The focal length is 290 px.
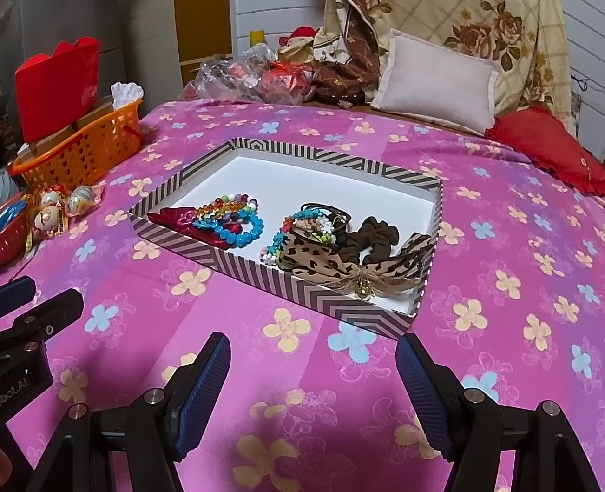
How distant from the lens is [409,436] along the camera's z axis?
15.4 centimetres

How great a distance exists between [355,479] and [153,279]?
10.12 inches

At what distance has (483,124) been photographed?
2.317 ft

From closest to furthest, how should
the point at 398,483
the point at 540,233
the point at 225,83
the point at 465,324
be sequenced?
the point at 398,483 < the point at 465,324 < the point at 540,233 < the point at 225,83

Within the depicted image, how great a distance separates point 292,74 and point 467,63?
0.61 m

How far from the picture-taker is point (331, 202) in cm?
35.4

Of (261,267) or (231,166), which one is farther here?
(231,166)

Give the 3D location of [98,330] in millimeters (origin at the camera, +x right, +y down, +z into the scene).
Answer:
(-199, 78, 218)

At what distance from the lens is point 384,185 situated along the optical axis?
1.232 feet

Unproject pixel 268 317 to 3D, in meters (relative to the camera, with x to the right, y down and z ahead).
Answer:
(-0.029, 0.059, 0.234)

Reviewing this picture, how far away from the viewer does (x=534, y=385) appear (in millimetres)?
164

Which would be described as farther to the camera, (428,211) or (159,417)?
(428,211)

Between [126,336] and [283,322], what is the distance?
14.6cm

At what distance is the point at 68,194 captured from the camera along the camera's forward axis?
0.38 metres

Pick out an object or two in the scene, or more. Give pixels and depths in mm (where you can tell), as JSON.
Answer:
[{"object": "blue bead bracelet", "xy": [238, 229]}, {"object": "shallow striped box", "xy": [259, 269], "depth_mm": 231}, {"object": "multicoloured bead bracelet", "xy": [225, 205]}, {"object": "leopard-print bow", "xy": [352, 266], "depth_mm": 243}, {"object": "brown scrunchie", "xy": [373, 234], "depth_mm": 266}]

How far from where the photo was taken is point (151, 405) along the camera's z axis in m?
0.07

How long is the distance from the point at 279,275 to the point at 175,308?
0.11 metres

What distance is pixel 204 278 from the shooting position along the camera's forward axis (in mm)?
267
